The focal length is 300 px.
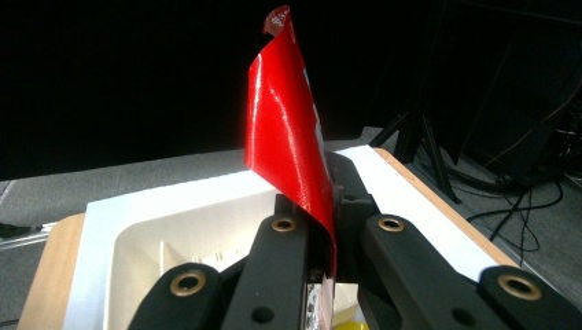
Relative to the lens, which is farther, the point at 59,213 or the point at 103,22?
the point at 59,213

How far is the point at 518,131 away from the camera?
1.224 meters

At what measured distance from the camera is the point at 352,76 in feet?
4.586

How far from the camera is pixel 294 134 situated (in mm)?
75

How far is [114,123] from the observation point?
3.994 feet

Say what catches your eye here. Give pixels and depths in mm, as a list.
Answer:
- red packet (288, 138): 75 mm
- tray (158, 233): 318 mm

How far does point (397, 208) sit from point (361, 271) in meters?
0.410

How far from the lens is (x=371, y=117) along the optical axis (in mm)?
1569

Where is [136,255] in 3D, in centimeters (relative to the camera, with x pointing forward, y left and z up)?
(30.9, 16.0, -9.4)

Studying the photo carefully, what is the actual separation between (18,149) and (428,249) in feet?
5.100

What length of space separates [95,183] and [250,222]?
4.648ft

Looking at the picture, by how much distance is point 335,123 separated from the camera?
1531mm

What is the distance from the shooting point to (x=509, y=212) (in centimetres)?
131.5

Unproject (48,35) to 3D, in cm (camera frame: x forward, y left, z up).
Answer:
(96.2, 78.5, 42.0)

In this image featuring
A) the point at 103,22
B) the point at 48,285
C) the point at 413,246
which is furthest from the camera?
the point at 103,22

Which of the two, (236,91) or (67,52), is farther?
(236,91)

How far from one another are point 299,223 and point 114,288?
252 millimetres

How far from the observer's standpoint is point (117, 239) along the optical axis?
289 mm
